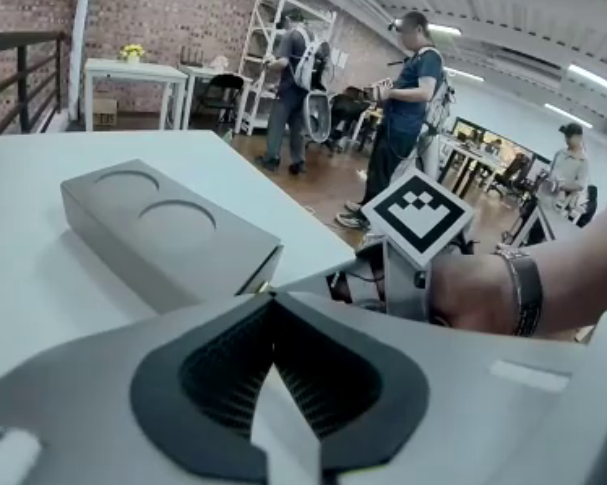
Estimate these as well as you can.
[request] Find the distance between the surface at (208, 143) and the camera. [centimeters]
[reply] It's about 56.5 cm away.
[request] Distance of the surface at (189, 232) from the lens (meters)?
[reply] Depth: 0.226 m.
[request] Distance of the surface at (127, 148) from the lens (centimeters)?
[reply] The depth is 42.3 cm.
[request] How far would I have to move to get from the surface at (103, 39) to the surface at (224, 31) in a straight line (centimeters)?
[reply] About 150.2 cm apart.
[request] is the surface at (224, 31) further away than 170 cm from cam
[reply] yes
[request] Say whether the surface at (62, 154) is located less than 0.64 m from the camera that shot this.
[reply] yes
